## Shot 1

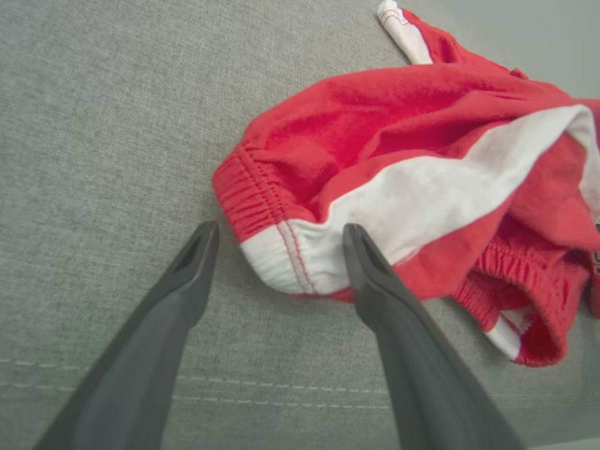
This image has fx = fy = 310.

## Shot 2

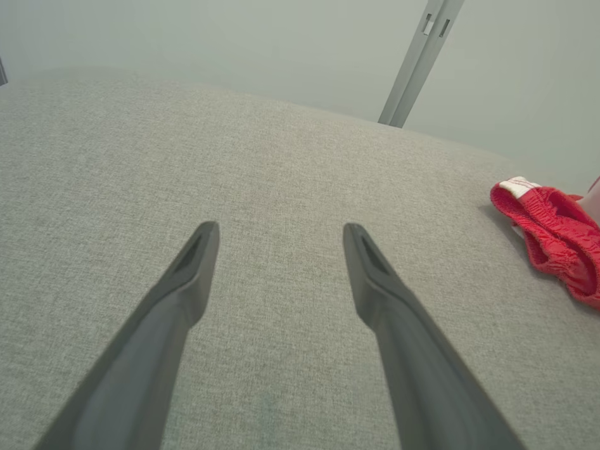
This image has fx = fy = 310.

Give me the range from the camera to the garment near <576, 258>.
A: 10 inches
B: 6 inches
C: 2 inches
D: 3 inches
A
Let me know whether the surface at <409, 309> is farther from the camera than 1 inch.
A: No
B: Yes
B
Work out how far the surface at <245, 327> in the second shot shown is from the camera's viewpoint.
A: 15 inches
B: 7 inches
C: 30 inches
B
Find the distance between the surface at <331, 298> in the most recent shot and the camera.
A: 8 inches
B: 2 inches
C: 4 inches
A
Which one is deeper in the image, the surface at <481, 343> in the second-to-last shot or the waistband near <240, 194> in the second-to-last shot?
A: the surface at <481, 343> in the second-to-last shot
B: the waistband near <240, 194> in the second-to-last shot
A
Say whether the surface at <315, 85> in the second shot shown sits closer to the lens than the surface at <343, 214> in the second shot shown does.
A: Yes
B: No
B
